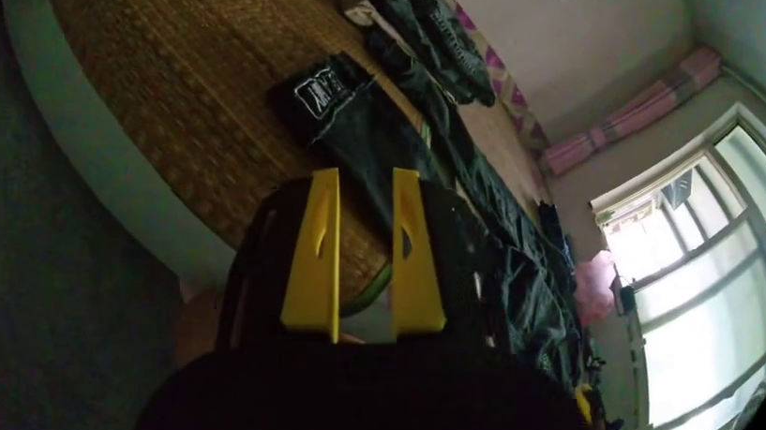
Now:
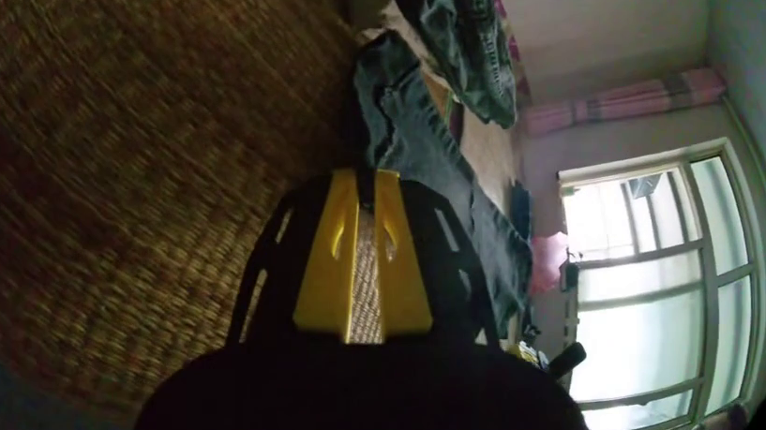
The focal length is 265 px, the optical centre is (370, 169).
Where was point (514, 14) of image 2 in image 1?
[512, 65]
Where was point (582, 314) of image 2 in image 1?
[647, 334]
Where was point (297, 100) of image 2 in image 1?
[312, 28]
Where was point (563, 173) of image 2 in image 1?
[595, 202]
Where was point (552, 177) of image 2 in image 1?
[585, 208]
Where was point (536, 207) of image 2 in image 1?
[576, 241]
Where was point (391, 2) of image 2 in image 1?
[366, 0]
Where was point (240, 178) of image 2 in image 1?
[280, 34]
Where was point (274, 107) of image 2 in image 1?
[299, 24]
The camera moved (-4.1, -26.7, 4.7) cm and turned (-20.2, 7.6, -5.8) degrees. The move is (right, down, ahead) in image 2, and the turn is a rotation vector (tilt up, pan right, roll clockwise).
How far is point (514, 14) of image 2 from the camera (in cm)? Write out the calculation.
Same point in image 1: (512, 65)
Lens distortion: too large to triangulate
Estimated depth ≈ 187.9 cm
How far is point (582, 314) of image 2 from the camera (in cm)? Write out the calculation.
Same point in image 1: (647, 334)
Lens distortion: too large to triangulate
Estimated depth ≈ 149.8 cm
